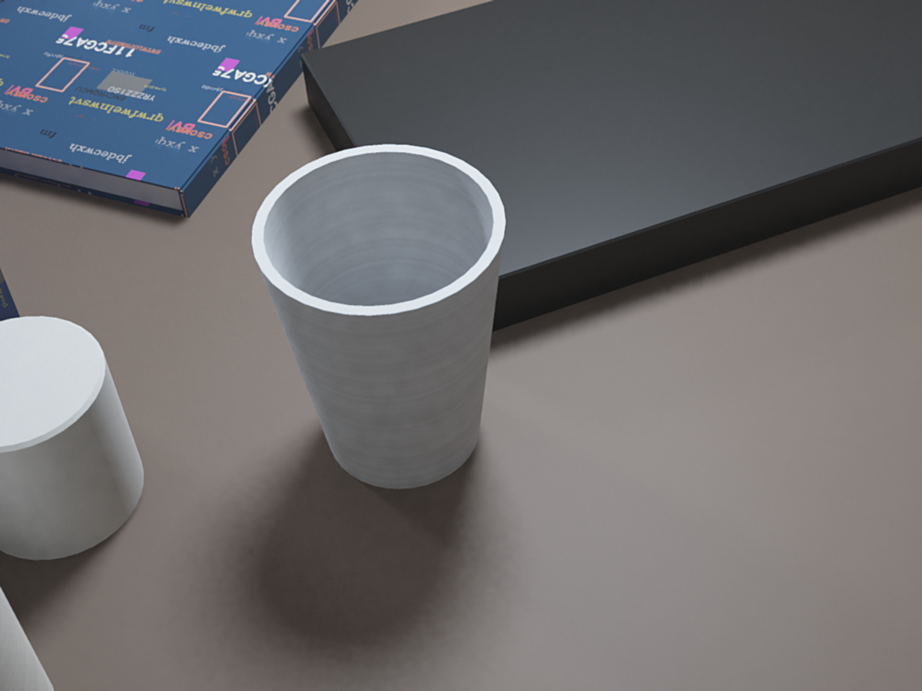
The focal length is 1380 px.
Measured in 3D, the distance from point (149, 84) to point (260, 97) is 4.4 cm.
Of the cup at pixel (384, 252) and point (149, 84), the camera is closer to the cup at pixel (384, 252).
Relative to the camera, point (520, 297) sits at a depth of 44.3 cm.
